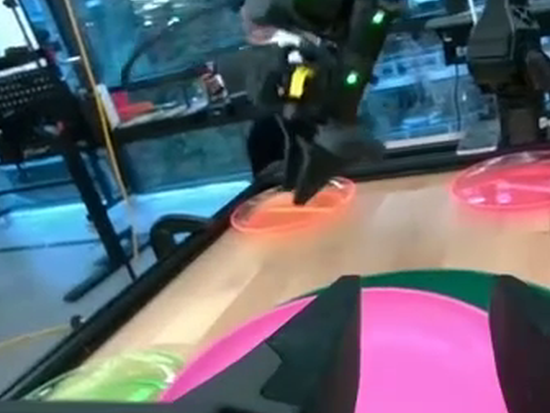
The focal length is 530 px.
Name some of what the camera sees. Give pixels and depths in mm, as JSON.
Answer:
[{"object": "magenta plate", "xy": [418, 394], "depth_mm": 269}]

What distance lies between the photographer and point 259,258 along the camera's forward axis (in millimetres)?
576

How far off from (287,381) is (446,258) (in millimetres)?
420

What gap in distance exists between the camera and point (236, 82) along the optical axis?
88.47 inches

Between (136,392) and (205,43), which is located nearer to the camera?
(136,392)

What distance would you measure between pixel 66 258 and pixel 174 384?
350.9 centimetres

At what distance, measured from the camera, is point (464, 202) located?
21.58 inches

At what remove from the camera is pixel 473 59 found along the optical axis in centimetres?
58.5

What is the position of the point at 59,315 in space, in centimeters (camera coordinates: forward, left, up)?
(282.0, 102.9, -53.3)

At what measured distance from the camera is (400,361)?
0.952ft

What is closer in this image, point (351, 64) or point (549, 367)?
point (549, 367)

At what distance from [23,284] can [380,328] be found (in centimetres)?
342.0

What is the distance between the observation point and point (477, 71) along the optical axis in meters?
0.592

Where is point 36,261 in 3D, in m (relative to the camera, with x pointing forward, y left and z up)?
(3.663, 1.469, -0.346)

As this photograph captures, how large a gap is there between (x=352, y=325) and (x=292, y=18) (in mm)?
404

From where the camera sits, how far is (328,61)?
471mm

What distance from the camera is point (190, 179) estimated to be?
3.831m

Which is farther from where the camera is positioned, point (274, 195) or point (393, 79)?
point (393, 79)
